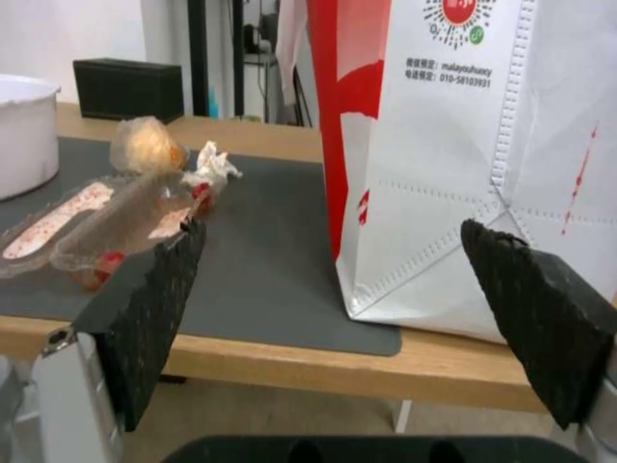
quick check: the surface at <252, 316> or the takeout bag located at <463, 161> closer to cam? takeout bag located at <463, 161>
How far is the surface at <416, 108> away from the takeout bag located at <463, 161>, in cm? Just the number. 4.5
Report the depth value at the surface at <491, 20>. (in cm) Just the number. 20.6
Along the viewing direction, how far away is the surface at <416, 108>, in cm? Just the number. 23.0
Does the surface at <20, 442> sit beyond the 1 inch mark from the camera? Yep.
